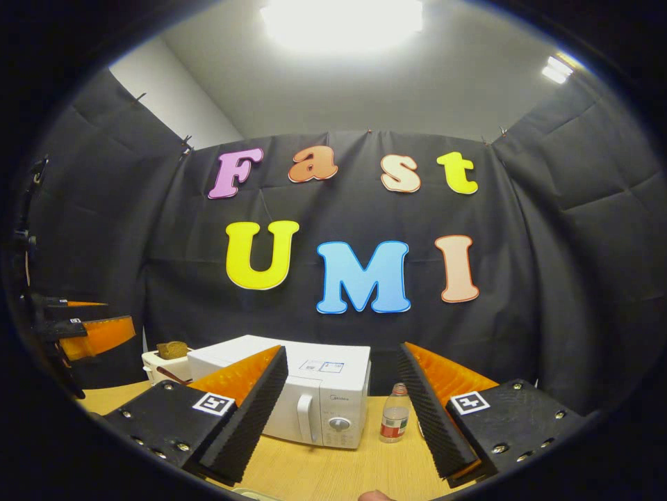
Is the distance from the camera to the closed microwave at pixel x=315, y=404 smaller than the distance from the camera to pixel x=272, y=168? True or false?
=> True
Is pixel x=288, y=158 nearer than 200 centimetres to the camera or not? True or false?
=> True
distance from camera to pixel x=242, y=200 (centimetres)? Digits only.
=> 102.6
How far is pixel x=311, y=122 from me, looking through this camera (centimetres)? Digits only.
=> 214.1
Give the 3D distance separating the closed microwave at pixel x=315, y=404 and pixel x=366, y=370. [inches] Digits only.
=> 5.4
